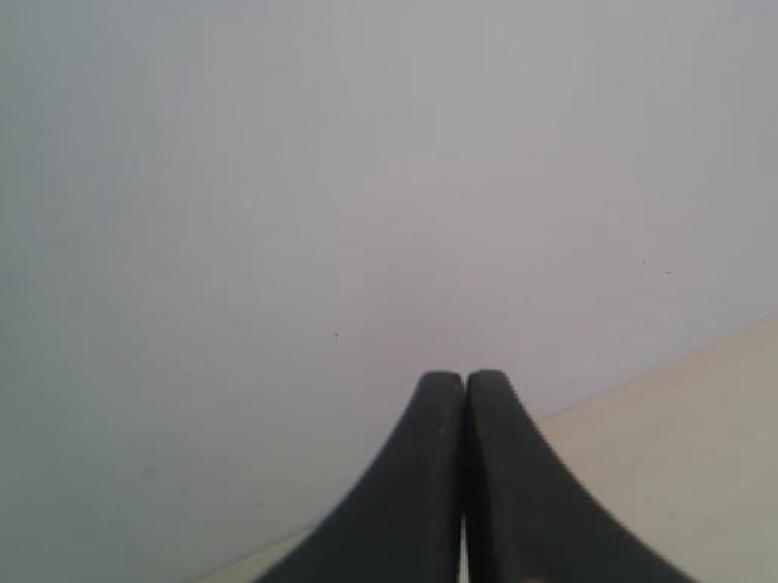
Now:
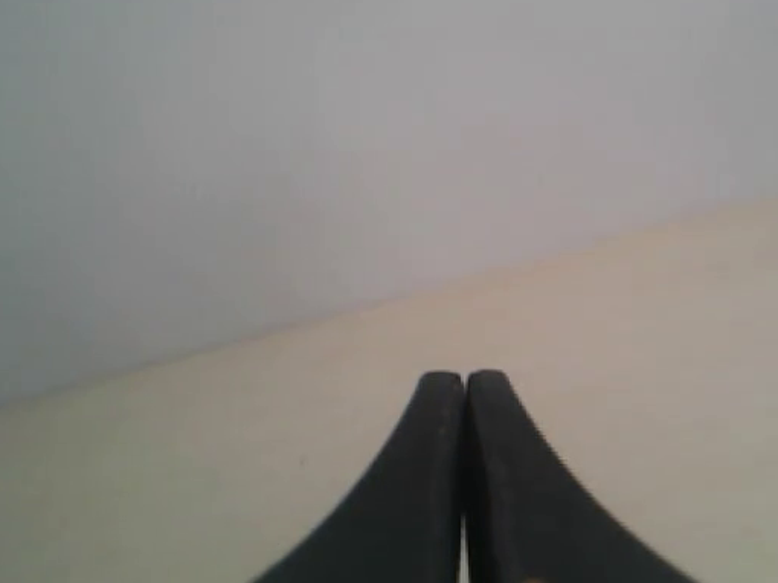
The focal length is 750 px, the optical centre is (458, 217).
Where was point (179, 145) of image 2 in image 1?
[316, 298]
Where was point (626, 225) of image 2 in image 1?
[764, 301]
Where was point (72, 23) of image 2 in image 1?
[213, 209]
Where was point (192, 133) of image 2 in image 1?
[327, 285]
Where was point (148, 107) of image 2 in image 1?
[286, 269]
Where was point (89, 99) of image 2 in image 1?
[235, 272]
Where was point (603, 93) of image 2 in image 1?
[710, 175]
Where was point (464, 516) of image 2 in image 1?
on the gripper
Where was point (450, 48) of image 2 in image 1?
[549, 162]
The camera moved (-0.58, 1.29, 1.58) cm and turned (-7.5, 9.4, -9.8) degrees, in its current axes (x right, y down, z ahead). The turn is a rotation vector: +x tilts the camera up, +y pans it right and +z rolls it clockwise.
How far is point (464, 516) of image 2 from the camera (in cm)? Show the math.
Same point in image 1: it moves with the camera, so can't triangulate
Depth ≈ 10.3 cm
